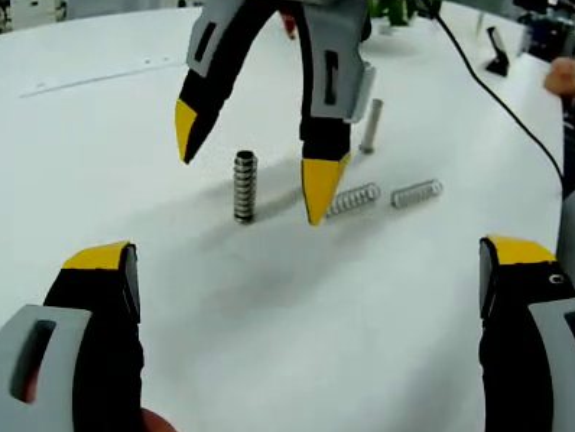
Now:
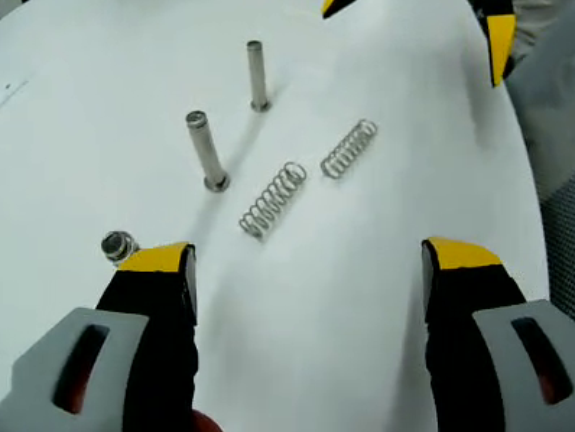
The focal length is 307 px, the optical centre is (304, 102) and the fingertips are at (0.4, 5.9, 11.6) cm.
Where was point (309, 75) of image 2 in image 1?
[410, 144]
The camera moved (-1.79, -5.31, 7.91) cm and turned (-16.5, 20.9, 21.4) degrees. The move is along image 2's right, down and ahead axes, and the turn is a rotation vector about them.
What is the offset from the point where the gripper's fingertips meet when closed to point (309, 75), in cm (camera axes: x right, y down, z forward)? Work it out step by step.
Match in image 1: (410, 144)
Lens distortion: small
With the camera's turn undone = (410, 144) rotated by (16.5, -20.9, -21.4) degrees = (288, 37)
Shift in y = 37 − 75 = -38 px
Pixels from centre = 37 − 102 = -65 px
Depth = (focal length × move down − pixels from centre × move ahead) ÷ shift = (307 × (-5.31) − (-65) × 7.91) ÷ (-38) = (-1630.17 − (-514.15)) ÷ (-38) = -1116.02 ÷ (-38) = 29.4 cm
Right of the camera = (x − centre x) × depth ÷ focal length = (309 − 304) × 29.4 ÷ 307 = 0.5 cm
Down from the camera = (y − centre y) × depth ÷ focal length = (75 − 102) × 29.4 ÷ 307 = -2.6 cm
From the fingertips = (right, down, depth) − fingertips = (0.5, -2.6, 29.4) − (0.4, 5.9, 11.6) = (0.1, -8.5, 17.8) cm
Between the fingers? no
